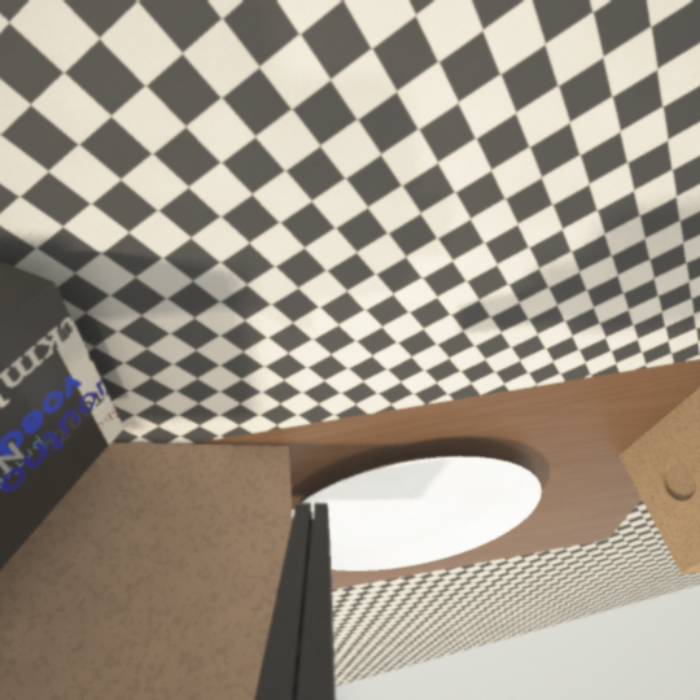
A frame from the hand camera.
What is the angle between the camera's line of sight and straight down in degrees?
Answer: 50
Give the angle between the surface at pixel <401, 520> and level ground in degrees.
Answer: 0
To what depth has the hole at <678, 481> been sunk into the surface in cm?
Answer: 0.3
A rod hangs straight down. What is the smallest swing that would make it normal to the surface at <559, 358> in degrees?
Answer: 0
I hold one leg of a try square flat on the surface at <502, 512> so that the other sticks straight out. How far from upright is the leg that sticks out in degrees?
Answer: 26
